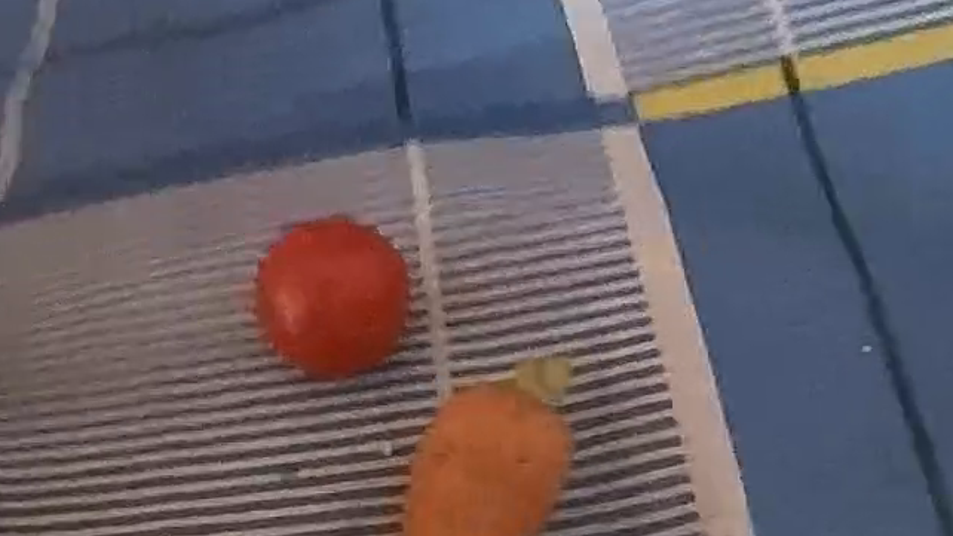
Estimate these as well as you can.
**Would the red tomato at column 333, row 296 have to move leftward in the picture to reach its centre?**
No.

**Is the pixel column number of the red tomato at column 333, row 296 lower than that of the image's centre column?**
Yes.

